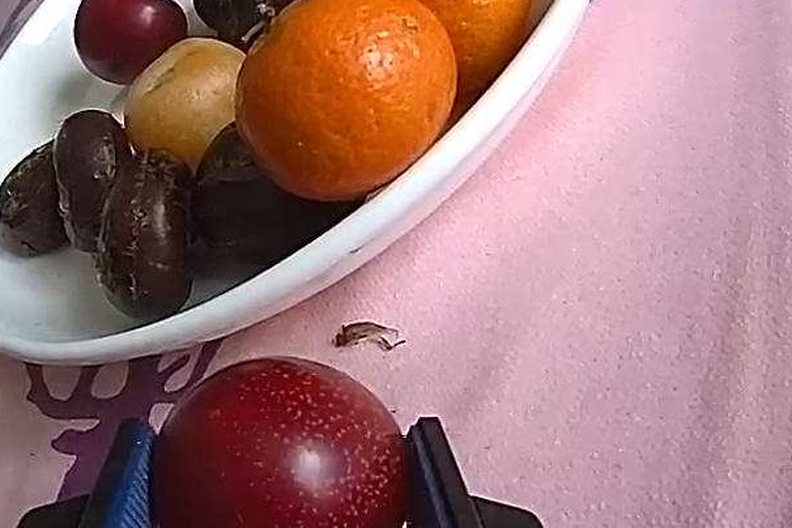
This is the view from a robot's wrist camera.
Which one is farther, camera-wise: the dark red fruit at (281, 488) or the large orange at (346, 86)? Reply in plain English. -> In terms of distance to the camera, between the dark red fruit at (281, 488) and the large orange at (346, 86) the larger belongs to the large orange.
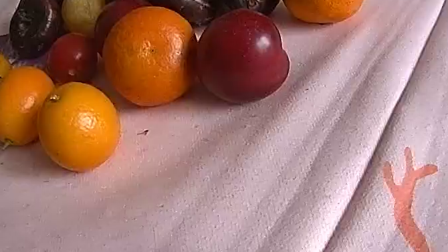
Which one is farther, camera-wise: the small red tomato at (73, 56) or the red apple at (245, 62)? Reply in plain English. -> In terms of distance to the camera, between the small red tomato at (73, 56) and the red apple at (245, 62) the larger belongs to the small red tomato.
